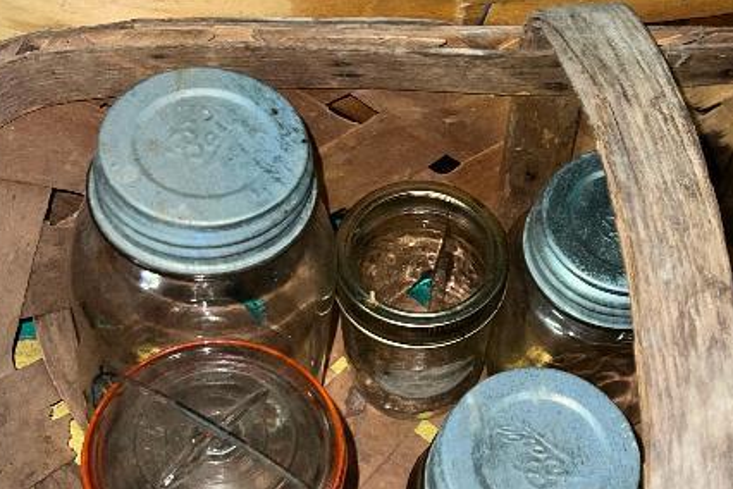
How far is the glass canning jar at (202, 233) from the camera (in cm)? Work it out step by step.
Edges: (266, 85), (92, 400)
True span ≈ 16.5 cm
Apparent span = √((266 − 92)² + (400 − 85)²) = 360 px
Focal length ≈ 1390 px
Depth = focal length × true span ÷ apparent span = 1390 × 16.5 ÷ 360 = 63.7 cm
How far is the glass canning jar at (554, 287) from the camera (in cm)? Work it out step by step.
Edges: (594, 152), (609, 398)
True span ≈ 12.2 cm
Apparent span = √((609 − 594)² + (398 − 152)²) = 246 px
Depth = focal length × true span ÷ apparent span = 1390 × 12.2 ÷ 246 = 68.9 cm
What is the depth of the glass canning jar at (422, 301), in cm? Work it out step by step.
Edges: (419, 183), (419, 417)
True span ≈ 13.2 cm
Apparent span = 417 − 183 = 234 px
Depth = focal length × true span ÷ apparent span = 1390 × 13.2 ÷ 234 = 78.4 cm
